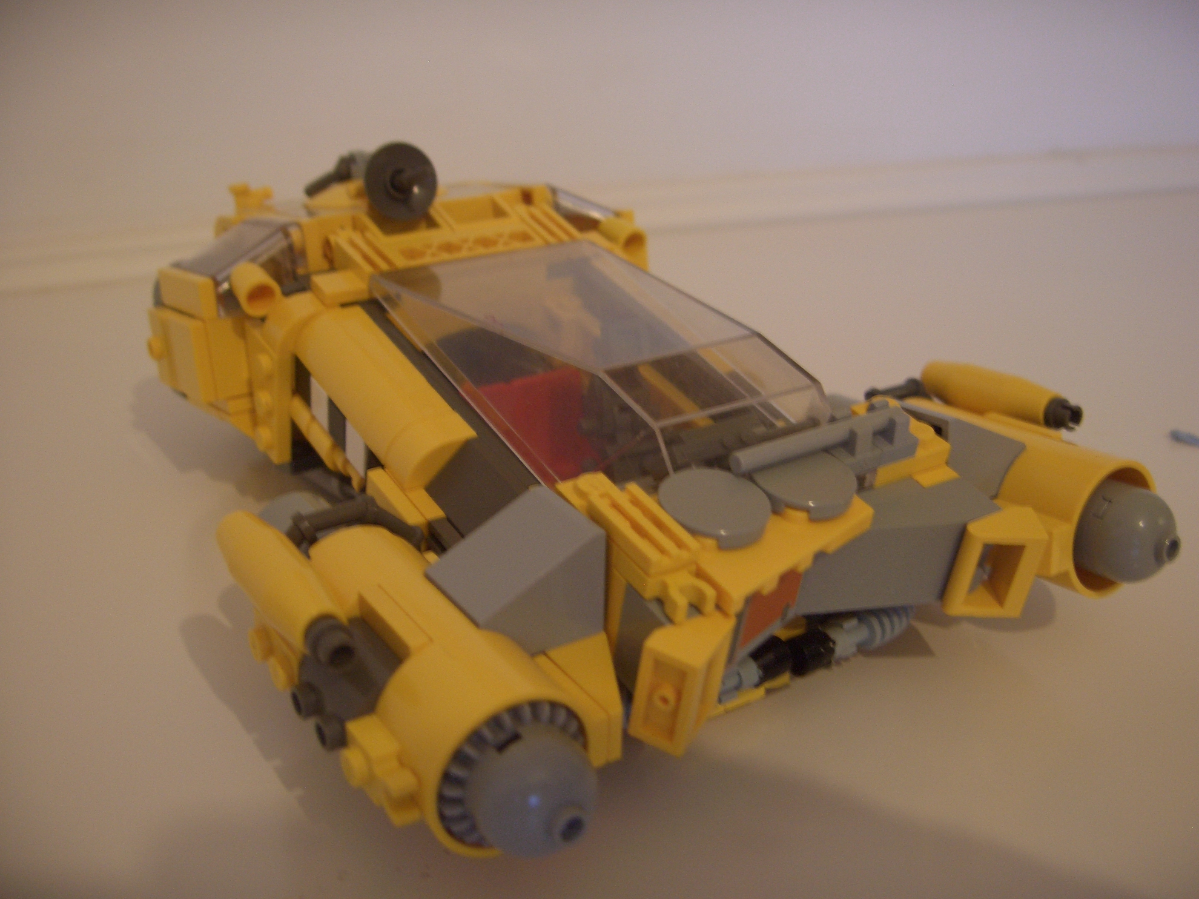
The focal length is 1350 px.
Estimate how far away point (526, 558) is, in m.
0.179
